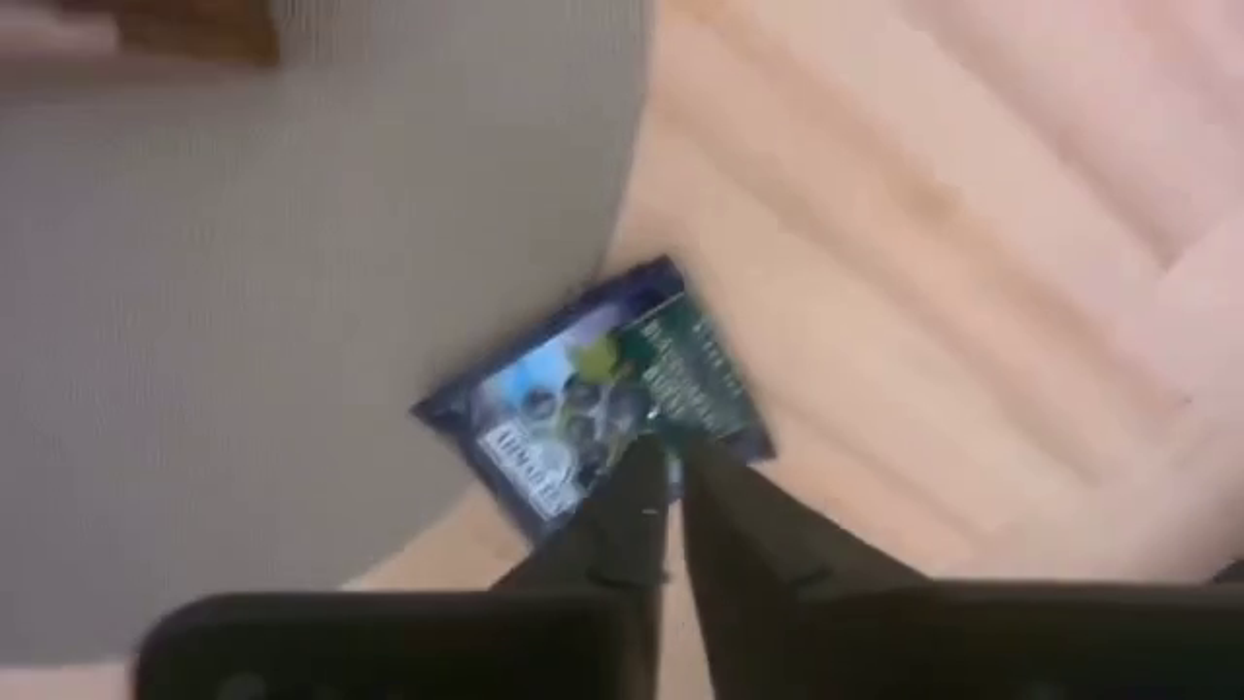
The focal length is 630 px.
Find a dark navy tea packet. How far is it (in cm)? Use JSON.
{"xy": [619, 372], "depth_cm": 15.7}
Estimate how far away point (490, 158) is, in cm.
14.1
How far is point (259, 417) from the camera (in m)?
0.163
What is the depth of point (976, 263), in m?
0.153
